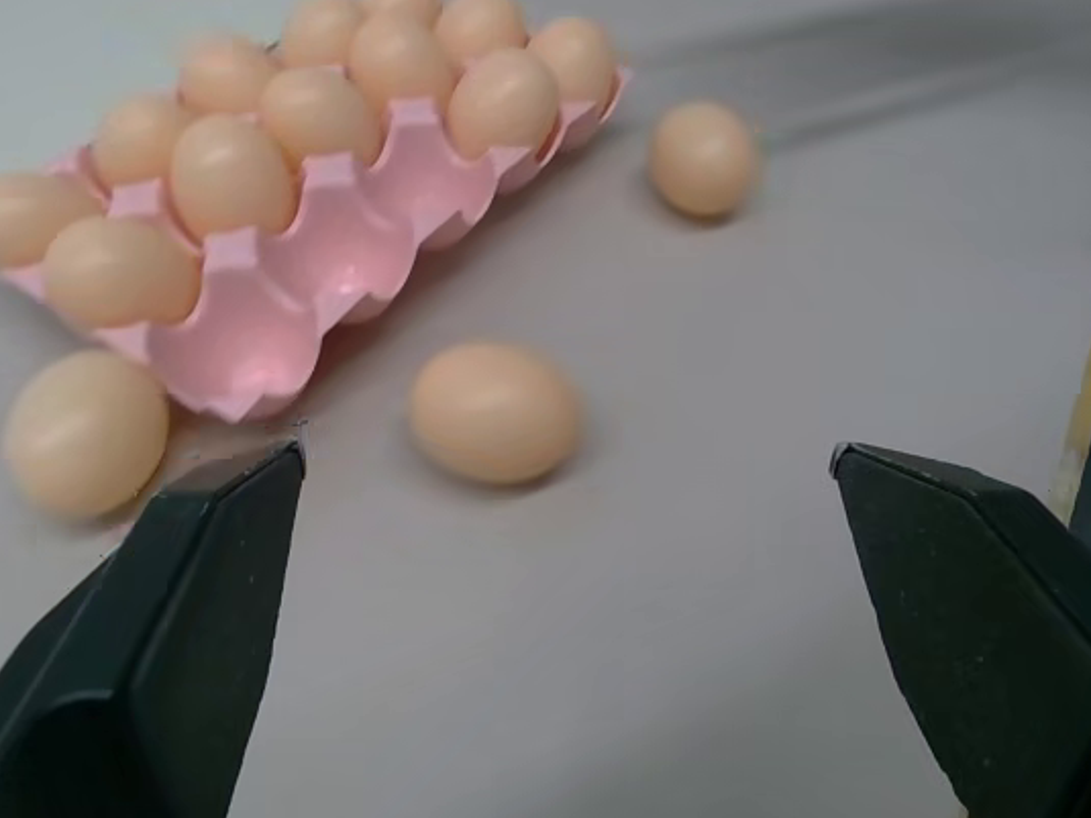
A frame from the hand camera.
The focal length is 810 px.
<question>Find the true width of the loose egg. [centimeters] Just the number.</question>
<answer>4.8</answer>
